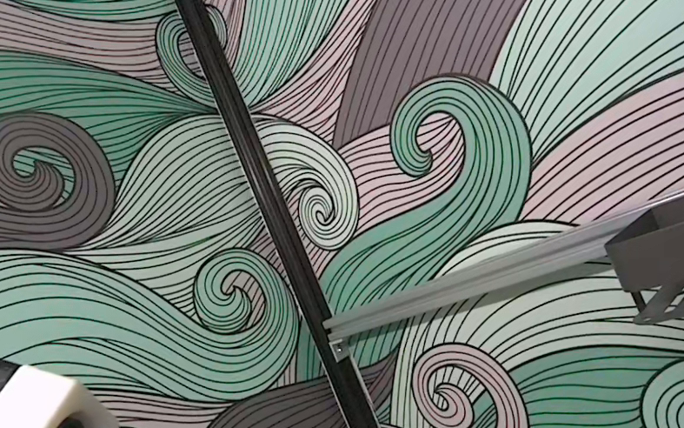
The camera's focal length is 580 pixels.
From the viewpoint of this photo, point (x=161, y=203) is 78.8 centimeters away.
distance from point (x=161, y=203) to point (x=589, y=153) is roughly 52.1 centimeters
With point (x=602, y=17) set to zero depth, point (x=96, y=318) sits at 10.5 centimeters.
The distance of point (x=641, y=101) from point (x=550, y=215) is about 12.8 centimeters.
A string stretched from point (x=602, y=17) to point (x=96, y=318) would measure 60.7 centimeters.
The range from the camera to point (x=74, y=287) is 67.1 centimeters.
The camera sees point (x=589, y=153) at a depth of 59.6 centimeters.
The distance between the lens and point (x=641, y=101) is 56.2 centimeters.
